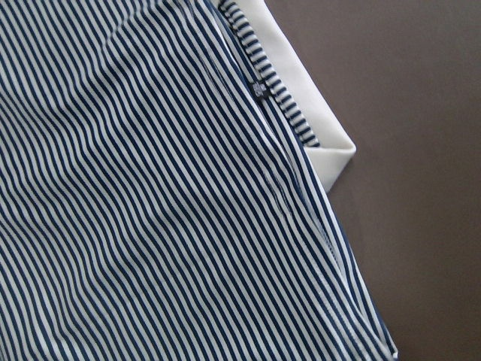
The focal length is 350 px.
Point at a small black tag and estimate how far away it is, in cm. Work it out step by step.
Position in the image: (259, 89)
Endpoints: (257, 81), (262, 99)
Span in pixels = √((262 - 257)² + (99 - 81)²) = 19 px
Real span ≈ 1.3 cm
Depth = focal length · real span / span in pixels = 350 · 1.3 / 19 = 23.9 cm
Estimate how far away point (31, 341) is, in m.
0.263
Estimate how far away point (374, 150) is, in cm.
25.2
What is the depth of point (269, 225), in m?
0.248
